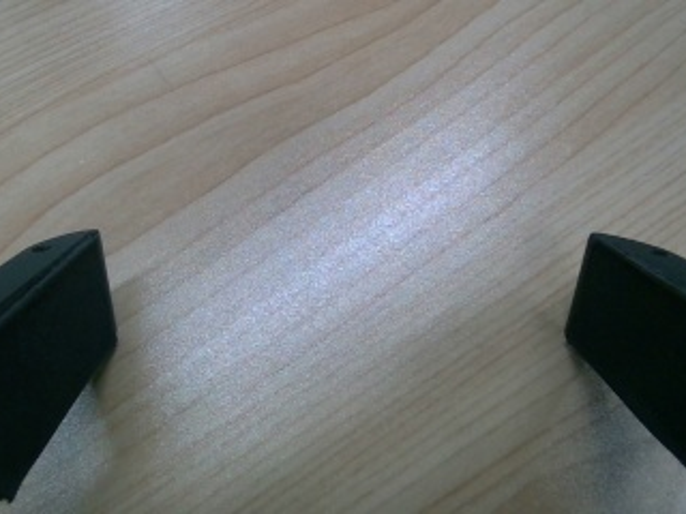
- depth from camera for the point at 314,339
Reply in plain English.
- In this image, the depth of the point at 314,339 is roughly 0.096 m.
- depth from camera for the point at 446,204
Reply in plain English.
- In this image, the depth of the point at 446,204 is roughly 0.111 m.
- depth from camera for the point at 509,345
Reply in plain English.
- In this image, the depth of the point at 509,345 is roughly 0.099 m.
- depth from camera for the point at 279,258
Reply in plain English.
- In this image, the depth of the point at 279,258 is roughly 0.102 m.
